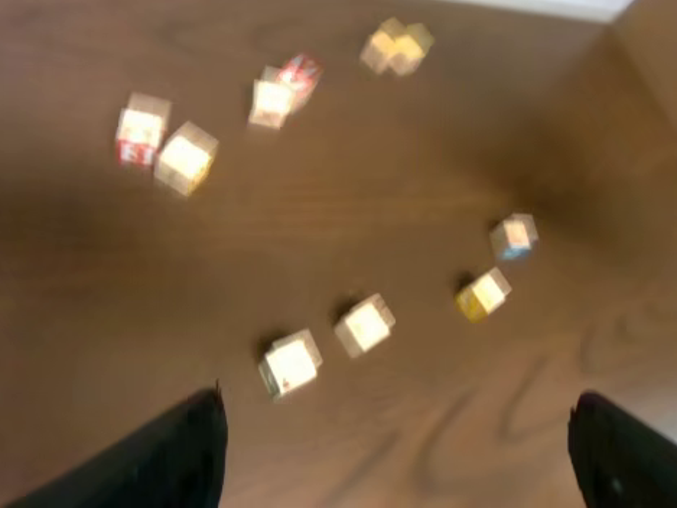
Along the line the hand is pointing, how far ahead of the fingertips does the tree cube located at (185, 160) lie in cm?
30.0 cm
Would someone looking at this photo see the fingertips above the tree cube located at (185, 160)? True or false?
False
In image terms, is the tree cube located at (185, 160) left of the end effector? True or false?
True
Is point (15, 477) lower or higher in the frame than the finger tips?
Lower
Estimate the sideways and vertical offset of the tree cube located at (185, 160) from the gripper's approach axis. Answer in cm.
Left 17.2 cm, then down 3.0 cm
